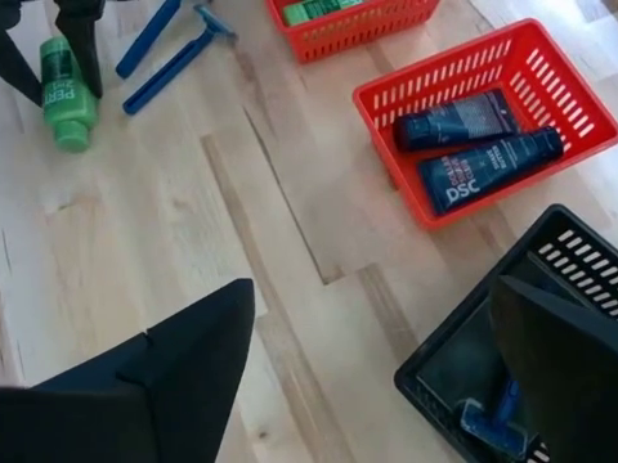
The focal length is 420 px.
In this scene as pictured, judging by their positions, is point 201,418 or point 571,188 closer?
point 201,418

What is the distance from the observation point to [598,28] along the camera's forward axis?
1.154 feet

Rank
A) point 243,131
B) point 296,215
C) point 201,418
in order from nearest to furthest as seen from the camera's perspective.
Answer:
point 201,418 → point 296,215 → point 243,131

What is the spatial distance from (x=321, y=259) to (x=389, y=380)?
0.10 m

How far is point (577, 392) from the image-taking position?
0.07 meters

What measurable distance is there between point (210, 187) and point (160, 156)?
2.04 inches

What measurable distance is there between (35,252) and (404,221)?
283 mm

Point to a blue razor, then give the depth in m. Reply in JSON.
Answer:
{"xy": [487, 414], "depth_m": 0.263}

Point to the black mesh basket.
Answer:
(590, 273)

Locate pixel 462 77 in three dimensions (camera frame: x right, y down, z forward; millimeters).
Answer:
(120, -120, 317)

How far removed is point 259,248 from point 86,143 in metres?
0.17

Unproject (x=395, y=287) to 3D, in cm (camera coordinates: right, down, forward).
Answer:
(6.4, 4.1, 30.2)

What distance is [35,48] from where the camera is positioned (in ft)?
1.29

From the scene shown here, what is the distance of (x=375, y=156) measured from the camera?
1.097 feet

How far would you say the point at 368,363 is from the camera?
0.29 metres

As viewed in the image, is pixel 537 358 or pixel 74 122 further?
pixel 74 122

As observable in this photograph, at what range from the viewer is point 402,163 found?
326 millimetres

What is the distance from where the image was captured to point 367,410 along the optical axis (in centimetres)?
27.9

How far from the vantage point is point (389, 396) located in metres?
0.28
